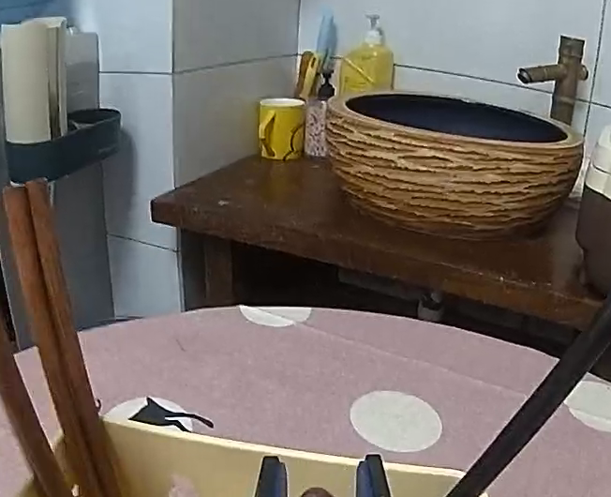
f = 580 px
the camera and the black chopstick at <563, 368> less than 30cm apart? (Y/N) Y
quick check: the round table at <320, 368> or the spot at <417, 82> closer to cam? the round table at <320, 368>
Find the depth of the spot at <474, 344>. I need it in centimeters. 52.4cm
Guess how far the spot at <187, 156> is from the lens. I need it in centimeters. 93.4cm
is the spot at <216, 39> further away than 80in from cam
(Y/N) N
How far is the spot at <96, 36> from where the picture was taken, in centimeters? 88.3cm
